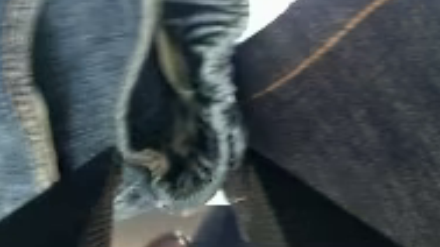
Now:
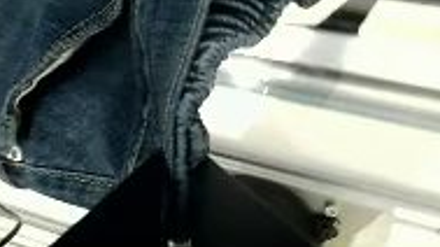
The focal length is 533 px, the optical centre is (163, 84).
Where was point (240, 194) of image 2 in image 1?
on the gripper
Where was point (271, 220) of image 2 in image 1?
on the gripper
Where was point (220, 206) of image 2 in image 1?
on the gripper
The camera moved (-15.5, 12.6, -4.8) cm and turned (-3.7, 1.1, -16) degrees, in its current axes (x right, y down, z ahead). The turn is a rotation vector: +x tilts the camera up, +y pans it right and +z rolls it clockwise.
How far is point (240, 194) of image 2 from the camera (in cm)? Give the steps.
Same point in image 1: it moves with the camera, so can't triangulate
Depth by eye ≈ 12.2 cm
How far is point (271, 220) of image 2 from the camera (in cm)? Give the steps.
Same point in image 1: it moves with the camera, so can't triangulate
Depth by eye ≈ 11.0 cm
